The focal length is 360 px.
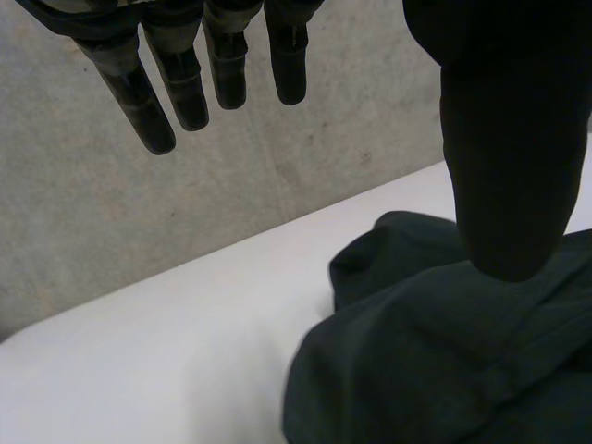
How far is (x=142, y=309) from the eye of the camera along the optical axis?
581mm

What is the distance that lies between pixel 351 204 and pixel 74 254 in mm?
532

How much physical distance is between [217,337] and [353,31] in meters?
0.618

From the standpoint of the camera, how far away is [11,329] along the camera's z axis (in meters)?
0.639

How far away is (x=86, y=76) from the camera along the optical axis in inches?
22.86

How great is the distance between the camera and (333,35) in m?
0.700

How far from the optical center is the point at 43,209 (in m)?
0.610

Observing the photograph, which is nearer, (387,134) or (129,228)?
(129,228)

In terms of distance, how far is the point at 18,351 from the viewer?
57.2 centimetres

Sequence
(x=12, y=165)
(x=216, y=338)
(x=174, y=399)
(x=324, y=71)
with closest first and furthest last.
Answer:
(x=174, y=399)
(x=216, y=338)
(x=12, y=165)
(x=324, y=71)

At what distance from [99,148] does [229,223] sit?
26.4cm

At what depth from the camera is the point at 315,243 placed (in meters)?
0.629

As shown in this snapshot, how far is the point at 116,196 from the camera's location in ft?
2.109

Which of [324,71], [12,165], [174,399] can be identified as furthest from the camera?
[324,71]

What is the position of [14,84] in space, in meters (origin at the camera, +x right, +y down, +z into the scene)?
(-0.433, -0.216, 0.552)

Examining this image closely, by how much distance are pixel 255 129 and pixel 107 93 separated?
257mm

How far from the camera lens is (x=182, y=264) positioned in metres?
0.713

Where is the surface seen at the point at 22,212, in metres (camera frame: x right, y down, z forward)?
(-0.458, -0.021, 0.600)

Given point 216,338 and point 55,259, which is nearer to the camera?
point 216,338

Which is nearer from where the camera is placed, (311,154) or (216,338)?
(216,338)

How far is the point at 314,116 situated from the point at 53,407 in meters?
0.621

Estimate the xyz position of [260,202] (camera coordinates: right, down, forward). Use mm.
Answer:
(-74, -47, 737)

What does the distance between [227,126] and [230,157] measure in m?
0.059
